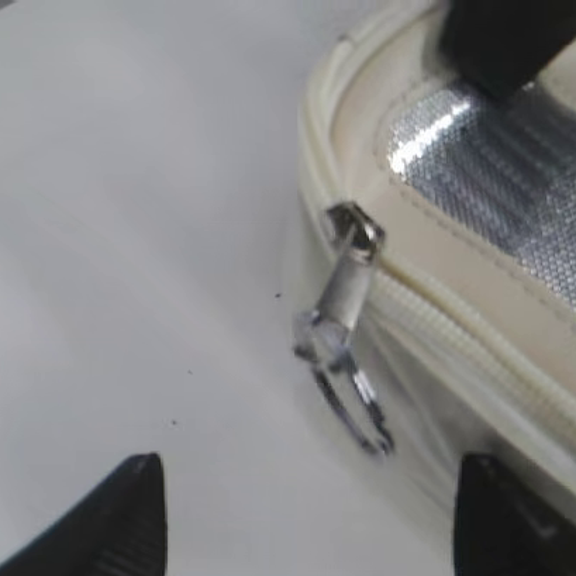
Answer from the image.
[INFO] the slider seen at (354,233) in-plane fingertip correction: Right 7 mm, then up 48 mm
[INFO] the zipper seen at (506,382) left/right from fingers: Right 29 mm
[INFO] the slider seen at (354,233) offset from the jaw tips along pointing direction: 11 mm
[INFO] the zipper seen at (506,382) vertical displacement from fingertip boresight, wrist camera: Up 30 mm
